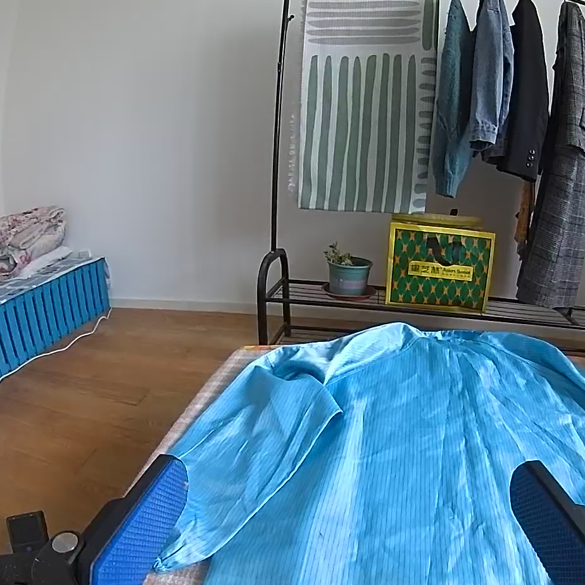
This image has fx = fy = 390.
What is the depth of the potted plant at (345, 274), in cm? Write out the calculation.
Real span ≈ 15.0 cm
Endpoints: (343, 296), (348, 253)
Span in the image = √((348 - 343)² + (296 - 253)²) = 43 px
Depth = focal length · real span / span in the image = 390 · 15.0 / 43 = 136.0 cm
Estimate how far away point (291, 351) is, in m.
0.712
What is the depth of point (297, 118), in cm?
110.8
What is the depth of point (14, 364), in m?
1.236
